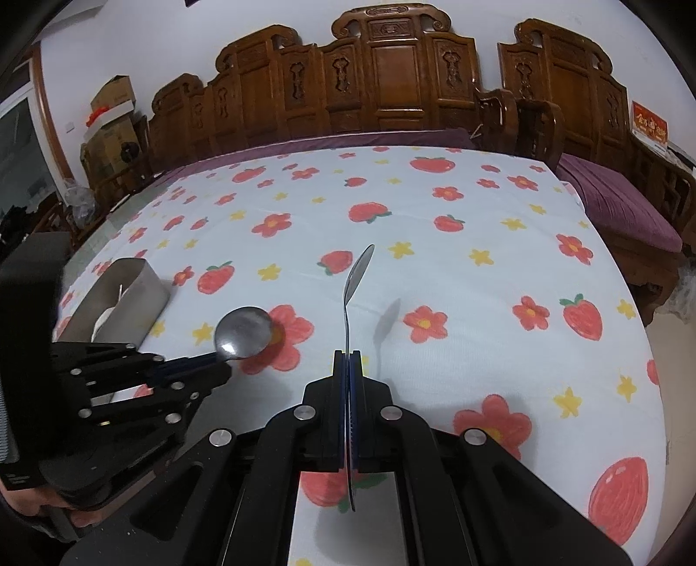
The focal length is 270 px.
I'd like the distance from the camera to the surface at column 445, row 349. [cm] Roughly 18 cm
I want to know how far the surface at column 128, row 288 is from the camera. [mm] Roughly 211 mm
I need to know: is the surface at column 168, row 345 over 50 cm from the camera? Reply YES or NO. NO
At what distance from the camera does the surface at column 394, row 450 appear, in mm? Roughly 69 mm
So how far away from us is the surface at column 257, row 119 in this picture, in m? Roughly 1.12 m
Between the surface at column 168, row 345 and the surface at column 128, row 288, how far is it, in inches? Roughly 3 in
